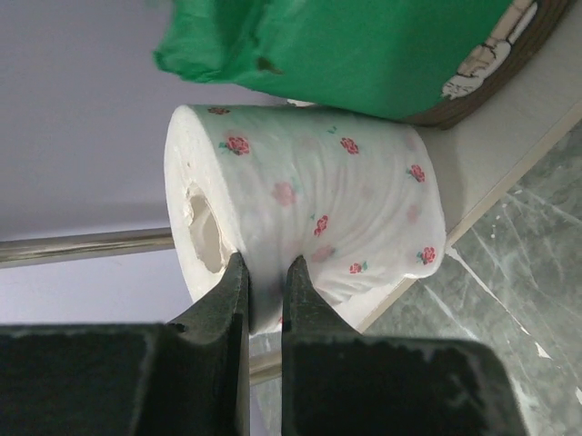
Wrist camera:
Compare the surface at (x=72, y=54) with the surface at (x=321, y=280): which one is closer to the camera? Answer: surface at (x=321, y=280)
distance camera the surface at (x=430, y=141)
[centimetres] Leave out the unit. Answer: 19.9
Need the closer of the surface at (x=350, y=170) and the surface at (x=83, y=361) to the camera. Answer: surface at (x=83, y=361)
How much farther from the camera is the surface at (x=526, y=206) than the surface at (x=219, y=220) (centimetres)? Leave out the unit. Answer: 8.4
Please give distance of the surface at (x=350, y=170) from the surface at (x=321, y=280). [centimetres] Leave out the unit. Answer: 4.8
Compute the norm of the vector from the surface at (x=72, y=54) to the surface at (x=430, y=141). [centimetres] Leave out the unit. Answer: 25.6
